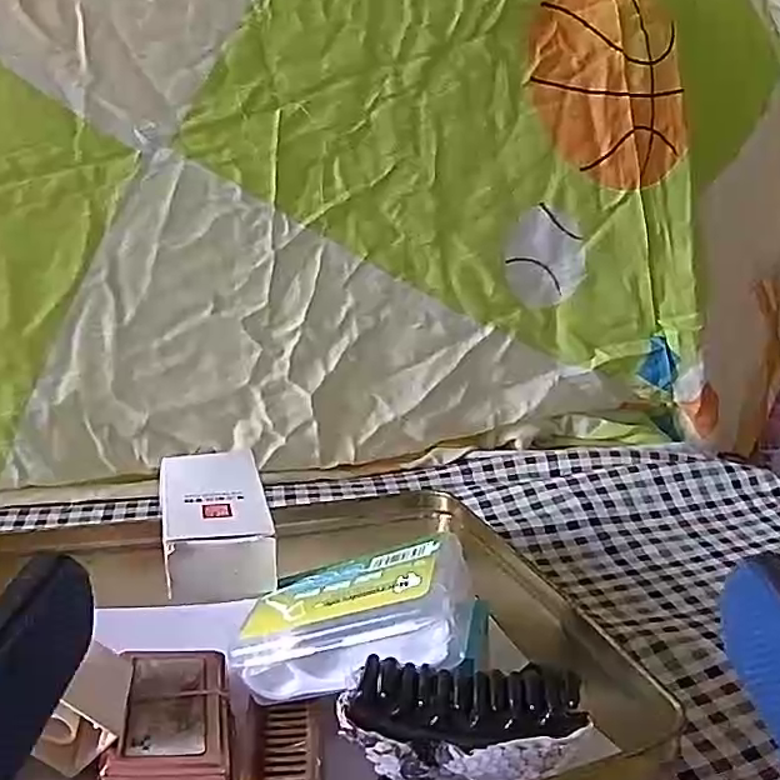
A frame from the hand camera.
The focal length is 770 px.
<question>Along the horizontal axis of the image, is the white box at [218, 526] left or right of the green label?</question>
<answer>Left.</answer>
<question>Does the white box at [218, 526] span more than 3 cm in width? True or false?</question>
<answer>True.</answer>
